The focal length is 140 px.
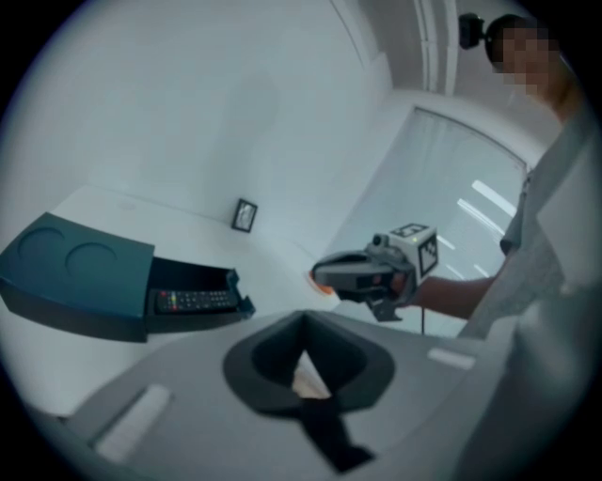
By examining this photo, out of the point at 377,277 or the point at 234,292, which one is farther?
the point at 234,292

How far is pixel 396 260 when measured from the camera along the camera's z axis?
17.4 cm

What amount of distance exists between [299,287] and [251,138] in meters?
0.66

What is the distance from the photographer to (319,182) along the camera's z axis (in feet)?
3.14

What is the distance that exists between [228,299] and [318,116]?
3.087 ft

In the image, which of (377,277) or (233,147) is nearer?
(377,277)

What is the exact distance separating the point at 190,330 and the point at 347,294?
25.9cm

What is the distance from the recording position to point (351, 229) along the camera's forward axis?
3.136 feet

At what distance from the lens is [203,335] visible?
5.3 cm

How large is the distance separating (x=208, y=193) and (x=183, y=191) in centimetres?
10.4

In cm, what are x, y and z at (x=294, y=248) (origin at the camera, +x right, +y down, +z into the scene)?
(-5.8, 6.1, 97.0)

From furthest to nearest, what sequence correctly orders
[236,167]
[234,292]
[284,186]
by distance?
[284,186]
[236,167]
[234,292]

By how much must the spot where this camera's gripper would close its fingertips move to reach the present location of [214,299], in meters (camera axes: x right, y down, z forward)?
(-0.178, 0.062, 0.126)

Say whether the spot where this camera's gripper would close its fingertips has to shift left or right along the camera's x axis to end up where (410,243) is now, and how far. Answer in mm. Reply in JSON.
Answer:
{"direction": "right", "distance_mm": 130}

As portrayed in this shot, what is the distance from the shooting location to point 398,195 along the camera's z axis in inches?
32.41

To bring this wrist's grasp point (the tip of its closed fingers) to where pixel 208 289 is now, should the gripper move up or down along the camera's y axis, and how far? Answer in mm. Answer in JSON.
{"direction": "down", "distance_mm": 70}

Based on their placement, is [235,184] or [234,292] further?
[235,184]

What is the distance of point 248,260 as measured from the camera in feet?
1.61

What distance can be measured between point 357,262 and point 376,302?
6.9 centimetres

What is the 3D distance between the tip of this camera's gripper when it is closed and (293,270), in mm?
548

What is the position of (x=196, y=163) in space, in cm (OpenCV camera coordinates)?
(-41.3, -29.3, 43.1)

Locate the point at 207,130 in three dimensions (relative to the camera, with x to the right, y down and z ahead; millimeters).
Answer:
(-357, -409, 388)

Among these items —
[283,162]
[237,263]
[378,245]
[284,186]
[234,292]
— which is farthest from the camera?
[284,186]

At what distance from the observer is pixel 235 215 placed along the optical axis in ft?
2.10

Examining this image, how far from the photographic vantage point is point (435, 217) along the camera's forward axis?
0.69 meters

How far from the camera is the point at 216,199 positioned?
0.57 meters

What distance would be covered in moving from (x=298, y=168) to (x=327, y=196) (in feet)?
1.15
